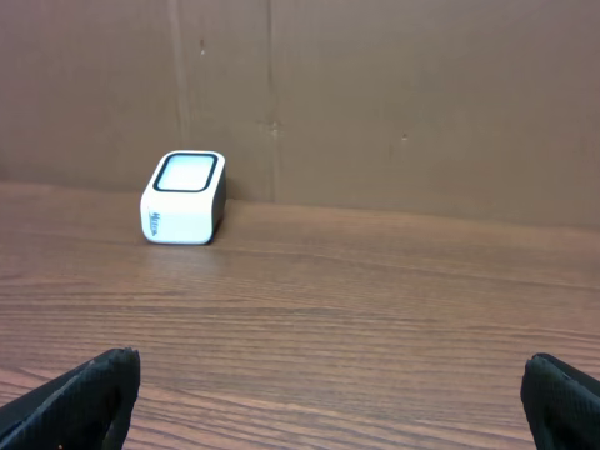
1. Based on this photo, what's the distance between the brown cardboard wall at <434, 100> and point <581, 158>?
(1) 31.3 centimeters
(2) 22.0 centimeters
2
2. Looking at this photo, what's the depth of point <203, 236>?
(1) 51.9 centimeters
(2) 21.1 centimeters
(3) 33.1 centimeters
1
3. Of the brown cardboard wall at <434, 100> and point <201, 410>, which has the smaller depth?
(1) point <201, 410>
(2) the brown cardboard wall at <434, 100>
1
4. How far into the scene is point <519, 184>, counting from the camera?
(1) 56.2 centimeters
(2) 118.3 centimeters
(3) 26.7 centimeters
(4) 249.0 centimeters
1
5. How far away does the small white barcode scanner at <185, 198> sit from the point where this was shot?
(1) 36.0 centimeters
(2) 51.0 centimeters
2
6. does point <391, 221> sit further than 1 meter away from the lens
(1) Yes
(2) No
2
